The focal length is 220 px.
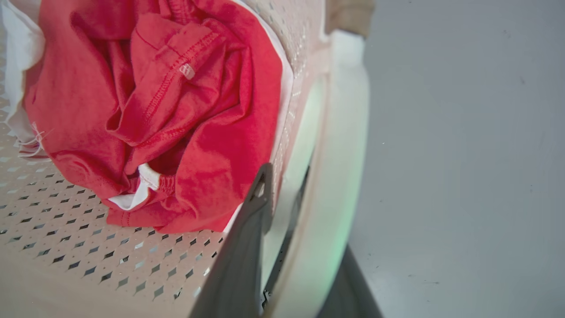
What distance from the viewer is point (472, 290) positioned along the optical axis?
27.5 centimetres

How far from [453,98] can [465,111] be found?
0.79 inches

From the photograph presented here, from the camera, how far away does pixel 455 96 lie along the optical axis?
23.1 cm

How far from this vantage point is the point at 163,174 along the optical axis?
18.7 centimetres

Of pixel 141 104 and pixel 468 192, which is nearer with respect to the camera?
pixel 141 104

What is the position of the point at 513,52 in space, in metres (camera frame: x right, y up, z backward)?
(0.247, 0.111, -0.218)

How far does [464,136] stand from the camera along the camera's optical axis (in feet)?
0.781

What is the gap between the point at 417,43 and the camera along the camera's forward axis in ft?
0.736

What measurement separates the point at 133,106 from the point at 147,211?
9.2 centimetres

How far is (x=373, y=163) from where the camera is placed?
24.9cm

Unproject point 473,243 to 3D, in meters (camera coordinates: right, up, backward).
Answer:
(0.236, -0.105, -0.258)

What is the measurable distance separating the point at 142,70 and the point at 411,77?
0.254m

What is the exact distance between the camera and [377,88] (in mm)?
235

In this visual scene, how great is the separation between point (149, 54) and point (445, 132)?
295 mm

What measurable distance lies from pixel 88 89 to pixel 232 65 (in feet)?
0.384

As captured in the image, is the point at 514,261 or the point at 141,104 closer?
the point at 141,104

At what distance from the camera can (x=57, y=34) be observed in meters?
0.160

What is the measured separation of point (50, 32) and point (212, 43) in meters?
0.129

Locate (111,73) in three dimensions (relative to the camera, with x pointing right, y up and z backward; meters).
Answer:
(-0.136, 0.067, -0.173)

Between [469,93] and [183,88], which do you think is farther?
[469,93]

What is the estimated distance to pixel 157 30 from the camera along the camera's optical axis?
15.8 cm
